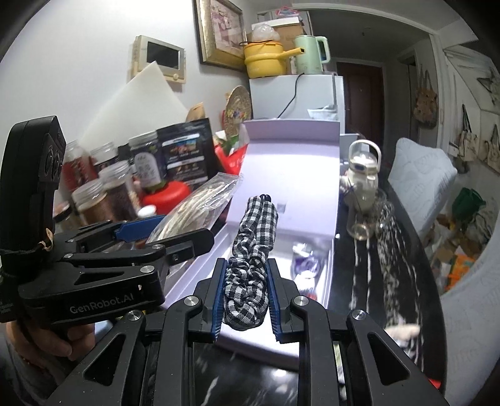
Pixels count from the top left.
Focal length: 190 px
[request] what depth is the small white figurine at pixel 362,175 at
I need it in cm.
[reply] 42.4 cm
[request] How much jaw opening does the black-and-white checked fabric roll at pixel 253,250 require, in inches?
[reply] 1.0 in
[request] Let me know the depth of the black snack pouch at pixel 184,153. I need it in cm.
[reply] 40.6 cm
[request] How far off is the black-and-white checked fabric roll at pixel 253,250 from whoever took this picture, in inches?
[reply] 4.7 in
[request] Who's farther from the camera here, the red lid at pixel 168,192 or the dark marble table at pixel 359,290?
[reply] the red lid
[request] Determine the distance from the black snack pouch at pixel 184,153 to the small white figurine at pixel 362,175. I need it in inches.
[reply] 17.4 in
